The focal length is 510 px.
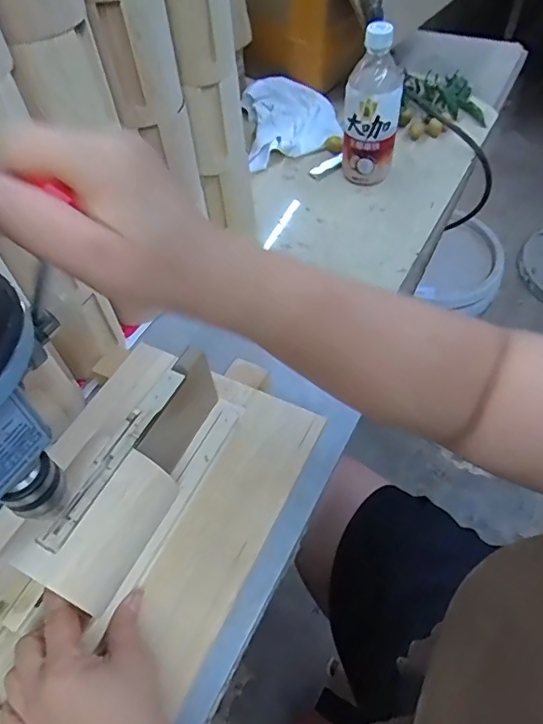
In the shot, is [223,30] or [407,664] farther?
[223,30]

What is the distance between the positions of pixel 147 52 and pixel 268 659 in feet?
3.22

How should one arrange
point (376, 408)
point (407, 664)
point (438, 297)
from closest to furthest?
1. point (376, 408)
2. point (407, 664)
3. point (438, 297)

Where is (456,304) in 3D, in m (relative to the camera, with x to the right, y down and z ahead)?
(0.377, -0.116, 1.031)

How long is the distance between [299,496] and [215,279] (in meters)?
0.26

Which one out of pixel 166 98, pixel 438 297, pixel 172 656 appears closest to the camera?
pixel 172 656

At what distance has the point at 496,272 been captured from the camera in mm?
1024

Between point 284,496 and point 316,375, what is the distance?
0.588 ft

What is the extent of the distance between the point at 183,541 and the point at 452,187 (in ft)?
1.85

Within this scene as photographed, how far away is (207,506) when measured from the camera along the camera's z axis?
41.3cm

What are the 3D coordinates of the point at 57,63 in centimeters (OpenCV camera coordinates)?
(-15.3, -21.3, 36.1)

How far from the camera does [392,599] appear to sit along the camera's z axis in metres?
0.50

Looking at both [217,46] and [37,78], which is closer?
[37,78]

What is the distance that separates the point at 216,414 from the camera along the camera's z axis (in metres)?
0.46

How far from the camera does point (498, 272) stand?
40.25 inches

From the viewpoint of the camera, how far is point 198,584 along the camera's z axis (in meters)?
0.38

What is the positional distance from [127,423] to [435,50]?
0.91 meters

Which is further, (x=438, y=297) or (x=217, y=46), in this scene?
(x=438, y=297)

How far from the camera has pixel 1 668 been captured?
1.155 ft

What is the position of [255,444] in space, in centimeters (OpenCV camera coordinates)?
(-1.4, 7.2, 44.3)

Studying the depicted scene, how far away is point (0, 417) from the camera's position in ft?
0.74

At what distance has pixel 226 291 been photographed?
0.23 meters

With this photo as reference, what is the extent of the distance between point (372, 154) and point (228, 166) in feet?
0.66
